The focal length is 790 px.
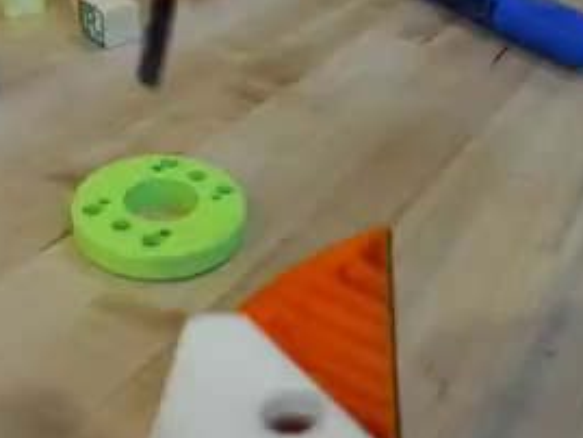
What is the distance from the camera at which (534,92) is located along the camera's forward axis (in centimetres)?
61.2

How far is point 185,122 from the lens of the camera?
0.529 m

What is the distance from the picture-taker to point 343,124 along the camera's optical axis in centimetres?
54.5

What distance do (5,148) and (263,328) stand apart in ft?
1.233

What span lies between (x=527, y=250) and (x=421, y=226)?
6.4 cm

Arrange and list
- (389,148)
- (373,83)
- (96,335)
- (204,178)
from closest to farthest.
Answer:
1. (96,335)
2. (204,178)
3. (389,148)
4. (373,83)

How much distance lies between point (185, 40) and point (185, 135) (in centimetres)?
13.6

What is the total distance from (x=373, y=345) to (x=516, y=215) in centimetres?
35.2

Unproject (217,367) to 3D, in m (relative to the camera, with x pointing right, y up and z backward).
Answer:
(-0.013, -0.026, -0.143)

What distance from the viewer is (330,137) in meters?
0.531

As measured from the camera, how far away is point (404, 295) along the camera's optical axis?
1.350ft

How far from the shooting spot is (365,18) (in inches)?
27.11

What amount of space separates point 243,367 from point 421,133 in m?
0.422

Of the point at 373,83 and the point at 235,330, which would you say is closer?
the point at 235,330

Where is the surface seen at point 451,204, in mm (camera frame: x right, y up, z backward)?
(100, 9, -481)

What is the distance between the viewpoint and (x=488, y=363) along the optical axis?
0.378 meters

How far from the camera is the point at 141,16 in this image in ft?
2.099

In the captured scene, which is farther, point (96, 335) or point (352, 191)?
point (352, 191)

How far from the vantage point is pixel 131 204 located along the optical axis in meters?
0.436

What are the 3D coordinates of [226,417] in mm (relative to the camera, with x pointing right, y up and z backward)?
(-10, -32, -131)

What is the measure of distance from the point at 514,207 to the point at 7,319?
0.962 feet

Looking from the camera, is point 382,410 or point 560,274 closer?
point 382,410

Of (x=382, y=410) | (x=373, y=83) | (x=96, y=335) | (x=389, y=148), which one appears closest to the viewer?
(x=382, y=410)
